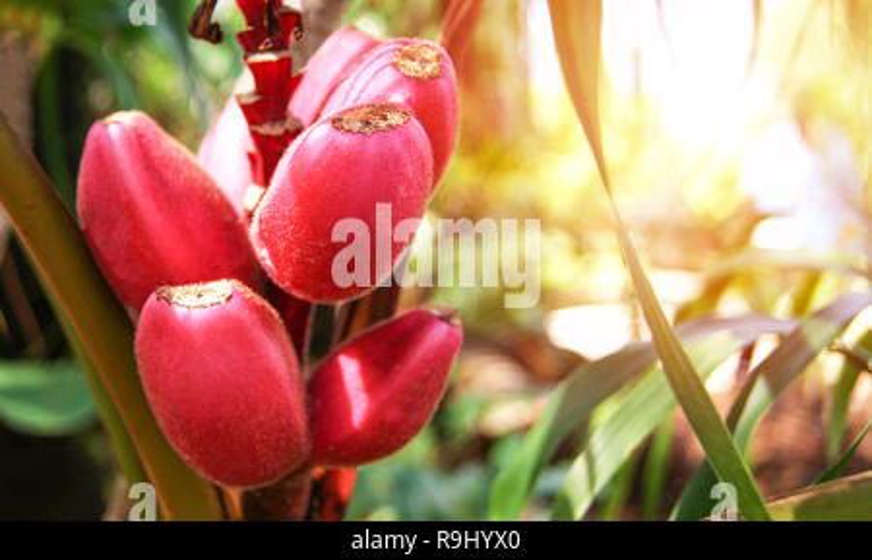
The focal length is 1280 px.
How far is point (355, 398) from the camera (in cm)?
40.8
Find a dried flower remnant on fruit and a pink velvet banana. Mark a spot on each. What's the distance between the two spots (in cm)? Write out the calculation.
Dried flower remnant on fruit: pixel (371, 119), depth ≈ 36.6 cm
Pink velvet banana: pixel (223, 382), depth ≈ 37.5 cm
Difference in the image plane ≈ 8.8 cm
Depth difference = 37.5 − 36.6 = 0.9 cm
Total distance = √(difference in the image plane² + depth difference²) = √(8.8² + 0.9²) = 8.8 cm
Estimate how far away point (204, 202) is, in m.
0.404
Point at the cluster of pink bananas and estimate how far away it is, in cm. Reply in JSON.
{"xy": [280, 235], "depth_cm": 37.8}
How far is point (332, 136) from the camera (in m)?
0.363
